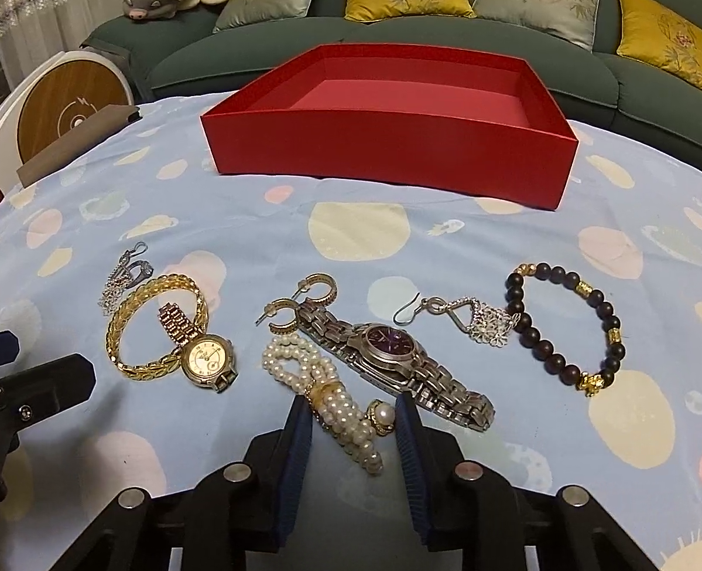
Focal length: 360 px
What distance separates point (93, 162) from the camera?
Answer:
32.6 centimetres
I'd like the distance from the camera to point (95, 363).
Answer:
14.6 centimetres
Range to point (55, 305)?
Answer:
17.6 centimetres
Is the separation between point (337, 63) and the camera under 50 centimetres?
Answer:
yes
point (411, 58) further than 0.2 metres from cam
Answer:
yes
